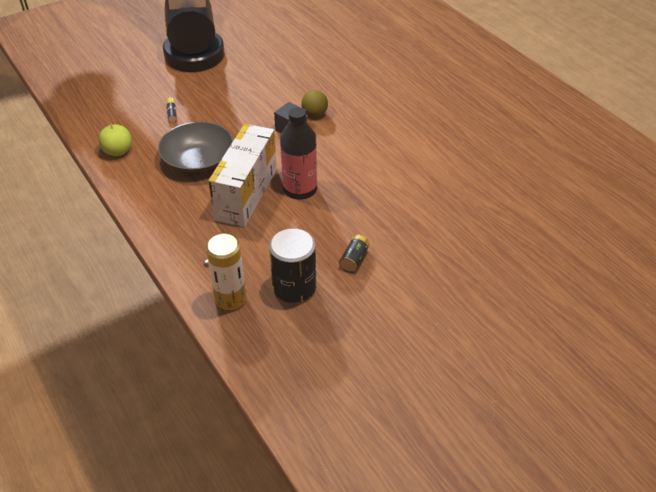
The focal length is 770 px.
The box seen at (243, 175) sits 137 centimeters from the camera.
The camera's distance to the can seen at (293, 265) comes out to 122 centimeters.
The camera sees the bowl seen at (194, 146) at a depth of 157 centimeters.
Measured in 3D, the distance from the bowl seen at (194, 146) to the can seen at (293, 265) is 48 centimeters.
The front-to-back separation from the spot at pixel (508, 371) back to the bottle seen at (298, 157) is 20 centimeters.
